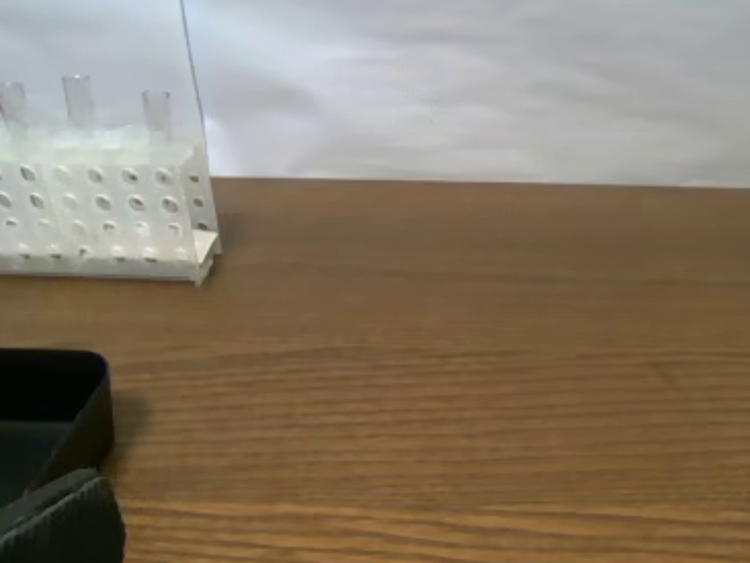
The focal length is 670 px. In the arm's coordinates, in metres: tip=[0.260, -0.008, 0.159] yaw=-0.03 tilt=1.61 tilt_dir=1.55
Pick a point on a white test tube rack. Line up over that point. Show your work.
White test tube rack: at (78, 199)
Where the gripper would land: below the picture
Error right in the picture ≈ -0.259 m
Error up in the picture ≈ 0.321 m
Picture right, in the arm's axes = (cos(yaw), sin(yaw)) = (cos(-0.03), sin(-0.03)) = (1.000, -0.030)
Picture up, in the arm's axes = (-sin(yaw), cos(yaw)) = (0.030, 1.000)
Move = error right × picture right + error up × picture up = -0.259 × (1.000, -0.030) + 0.321 × (0.030, 1.000) = (-0.249, 0.329) m
Target = tip + move = (0.260, -0.008) + (-0.249, 0.329) = (0.011, 0.321) m
Length of the move = √((-0.249)² + 0.329²) = 0.413 m
Already lined up (within 0.02 m)? 0.413 ≥ 0.02, so no
